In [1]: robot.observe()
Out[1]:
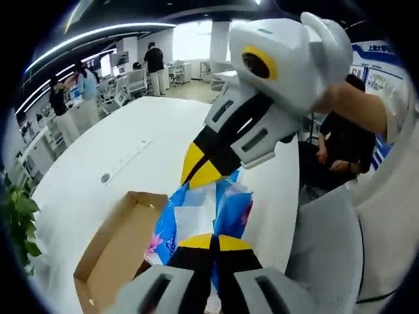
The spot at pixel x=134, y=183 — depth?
14.4 inches
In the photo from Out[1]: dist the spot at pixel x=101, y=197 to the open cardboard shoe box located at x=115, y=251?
8.0 inches
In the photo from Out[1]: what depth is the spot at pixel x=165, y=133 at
21.3 inches
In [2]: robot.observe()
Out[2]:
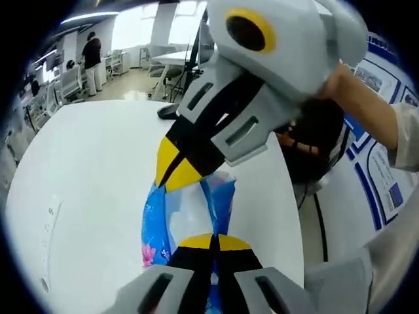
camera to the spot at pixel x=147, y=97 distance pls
73.5 inches
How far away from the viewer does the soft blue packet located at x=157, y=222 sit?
4.6 inches
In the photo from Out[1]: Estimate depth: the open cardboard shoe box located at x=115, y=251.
8.0 inches
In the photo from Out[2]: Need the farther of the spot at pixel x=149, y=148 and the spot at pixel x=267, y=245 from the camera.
the spot at pixel x=149, y=148
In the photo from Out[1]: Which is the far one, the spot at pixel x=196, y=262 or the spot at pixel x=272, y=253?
the spot at pixel x=272, y=253
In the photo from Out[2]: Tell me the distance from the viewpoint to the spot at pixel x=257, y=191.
11.8 inches
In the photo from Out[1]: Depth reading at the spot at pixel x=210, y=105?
30.2 inches
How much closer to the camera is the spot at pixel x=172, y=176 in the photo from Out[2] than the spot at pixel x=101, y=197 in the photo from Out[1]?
8.2 inches
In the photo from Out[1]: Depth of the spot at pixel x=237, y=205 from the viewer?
5.3 inches
